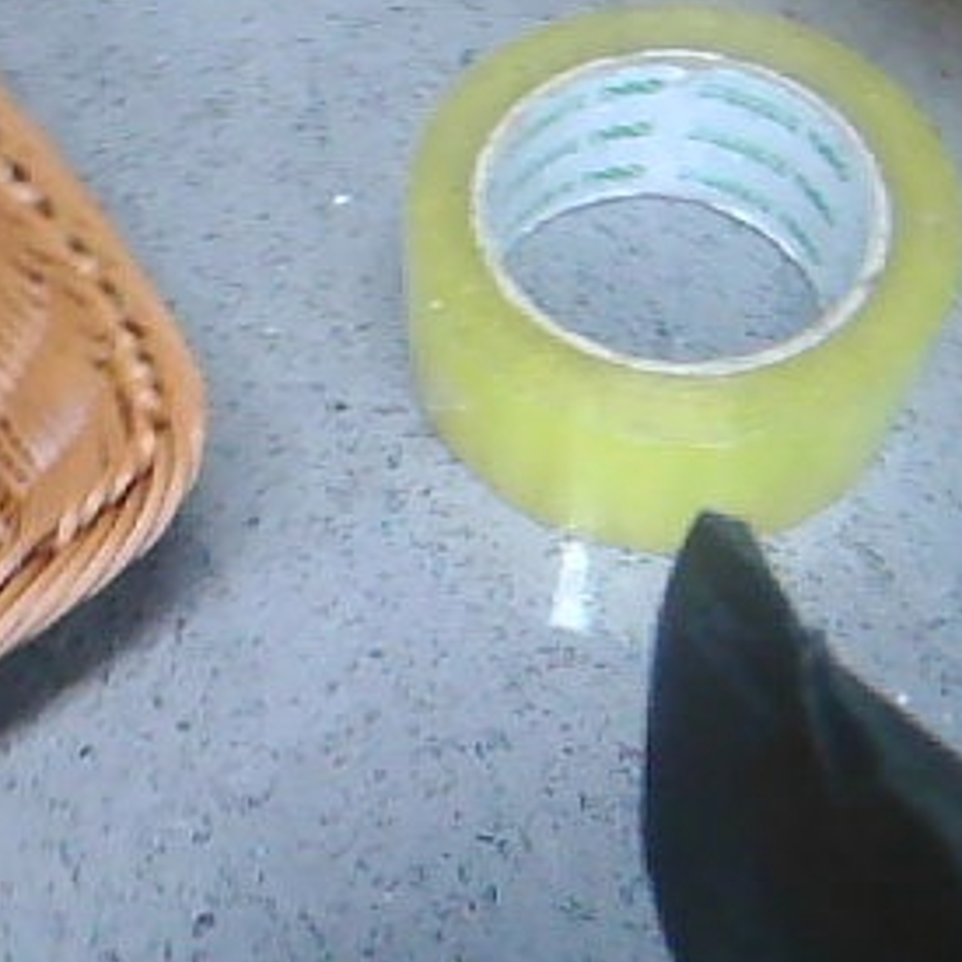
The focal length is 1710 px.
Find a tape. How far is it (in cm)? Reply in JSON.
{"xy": [732, 110], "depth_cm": 37.4}
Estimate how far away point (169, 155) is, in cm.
42.5
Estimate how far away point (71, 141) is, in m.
0.43
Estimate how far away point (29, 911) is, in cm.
32.7
